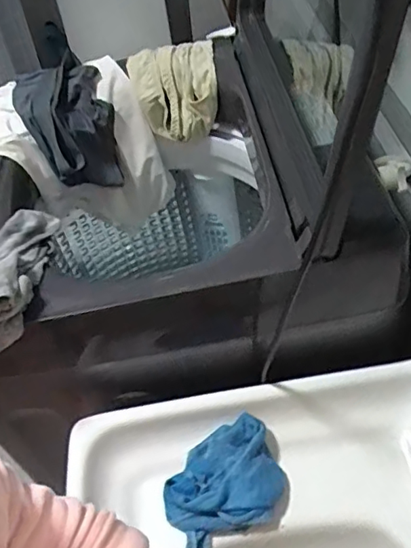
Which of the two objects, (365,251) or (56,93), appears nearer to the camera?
(365,251)

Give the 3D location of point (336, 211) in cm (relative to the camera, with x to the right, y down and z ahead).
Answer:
(12.6, -6.1, 51.8)

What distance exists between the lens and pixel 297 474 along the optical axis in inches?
24.18

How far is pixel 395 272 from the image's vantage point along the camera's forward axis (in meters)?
0.58

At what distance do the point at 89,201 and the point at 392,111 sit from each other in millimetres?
527

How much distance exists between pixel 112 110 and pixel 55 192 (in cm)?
17.1

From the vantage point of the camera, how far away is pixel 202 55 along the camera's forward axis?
0.89m

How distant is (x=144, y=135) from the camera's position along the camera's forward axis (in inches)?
36.55

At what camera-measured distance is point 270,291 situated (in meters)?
0.68

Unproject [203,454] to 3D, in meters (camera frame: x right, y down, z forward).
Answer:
(-0.003, 0.202, 0.615)

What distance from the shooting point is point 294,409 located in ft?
2.08

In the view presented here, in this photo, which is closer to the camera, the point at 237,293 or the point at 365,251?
the point at 365,251

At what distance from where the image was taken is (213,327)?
2.302 ft

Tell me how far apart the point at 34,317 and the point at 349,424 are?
1.224 ft

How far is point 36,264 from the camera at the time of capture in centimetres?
64.6

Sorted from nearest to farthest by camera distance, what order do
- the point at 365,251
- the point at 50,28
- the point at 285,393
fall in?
the point at 365,251 < the point at 285,393 < the point at 50,28

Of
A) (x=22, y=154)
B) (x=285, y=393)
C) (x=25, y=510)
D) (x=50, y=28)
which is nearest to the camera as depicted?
(x=25, y=510)

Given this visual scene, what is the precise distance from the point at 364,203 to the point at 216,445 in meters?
0.31

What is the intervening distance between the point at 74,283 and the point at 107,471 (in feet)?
0.71

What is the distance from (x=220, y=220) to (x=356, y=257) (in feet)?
1.92

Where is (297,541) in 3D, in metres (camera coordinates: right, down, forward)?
(0.099, 0.286, 0.589)

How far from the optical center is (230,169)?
1.00 m

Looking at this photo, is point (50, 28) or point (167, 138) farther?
point (50, 28)
